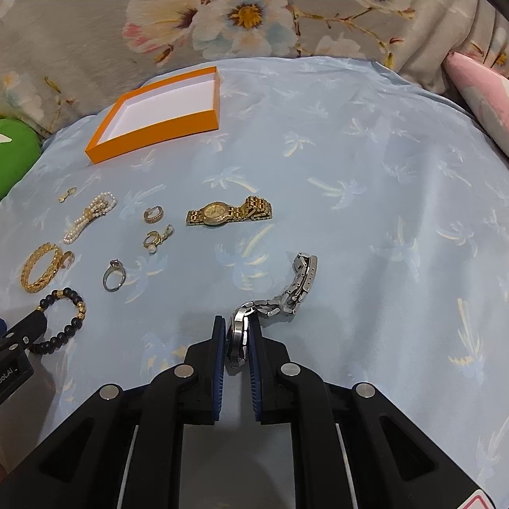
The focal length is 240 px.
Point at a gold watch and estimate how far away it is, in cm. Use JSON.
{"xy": [216, 213], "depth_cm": 18.0}
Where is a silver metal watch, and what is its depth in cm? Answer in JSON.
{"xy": [284, 304], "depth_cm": 12.9}
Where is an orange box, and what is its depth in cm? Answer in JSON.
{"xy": [175, 107], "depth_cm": 34.5}
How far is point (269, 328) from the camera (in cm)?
12.7
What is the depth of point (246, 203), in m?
0.18
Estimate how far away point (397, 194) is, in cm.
17.2
